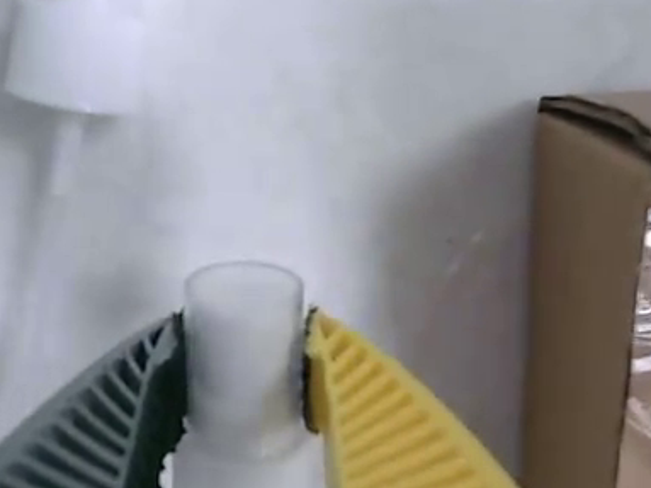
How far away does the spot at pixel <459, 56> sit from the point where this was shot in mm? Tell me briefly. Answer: The depth is 155 mm.
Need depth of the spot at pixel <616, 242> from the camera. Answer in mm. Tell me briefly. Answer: Roughly 132 mm.
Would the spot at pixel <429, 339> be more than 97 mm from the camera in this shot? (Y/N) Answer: Y
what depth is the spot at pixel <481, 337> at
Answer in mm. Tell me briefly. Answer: 179 mm from the camera.
